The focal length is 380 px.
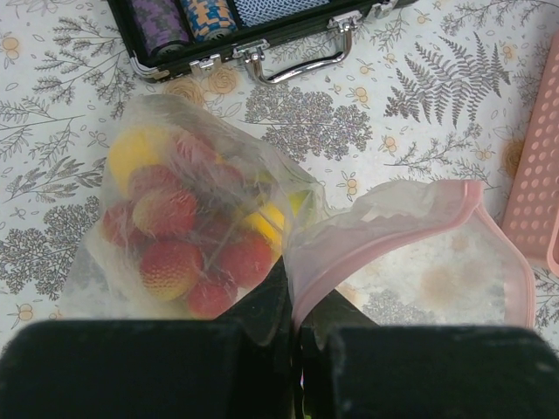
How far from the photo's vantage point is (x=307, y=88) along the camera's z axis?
15.02 inches

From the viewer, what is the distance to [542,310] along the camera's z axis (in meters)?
0.403

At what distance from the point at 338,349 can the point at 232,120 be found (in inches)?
14.09

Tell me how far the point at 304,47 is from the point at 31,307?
14.07 inches

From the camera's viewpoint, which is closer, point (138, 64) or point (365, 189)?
point (138, 64)

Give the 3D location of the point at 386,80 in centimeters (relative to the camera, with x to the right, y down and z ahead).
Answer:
(11.3, -13.6, 39.1)

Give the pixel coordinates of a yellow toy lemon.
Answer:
(134, 151)

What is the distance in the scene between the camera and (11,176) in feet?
1.155

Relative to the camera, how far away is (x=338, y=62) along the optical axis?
0.378 meters

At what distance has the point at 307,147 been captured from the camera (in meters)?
0.380

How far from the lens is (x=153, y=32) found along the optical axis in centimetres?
32.3

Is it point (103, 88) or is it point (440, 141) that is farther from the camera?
point (440, 141)

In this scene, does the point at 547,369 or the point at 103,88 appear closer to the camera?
the point at 547,369

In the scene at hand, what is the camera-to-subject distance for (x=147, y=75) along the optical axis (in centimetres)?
33.9

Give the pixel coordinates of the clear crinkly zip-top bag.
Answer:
(430, 263)

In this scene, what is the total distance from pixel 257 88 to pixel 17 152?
22.7 centimetres

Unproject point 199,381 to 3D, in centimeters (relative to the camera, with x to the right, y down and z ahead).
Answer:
(-0.7, 1.4, 3.1)

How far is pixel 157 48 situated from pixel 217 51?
49mm

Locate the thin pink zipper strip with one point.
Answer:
[471, 191]

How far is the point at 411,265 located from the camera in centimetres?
39.0
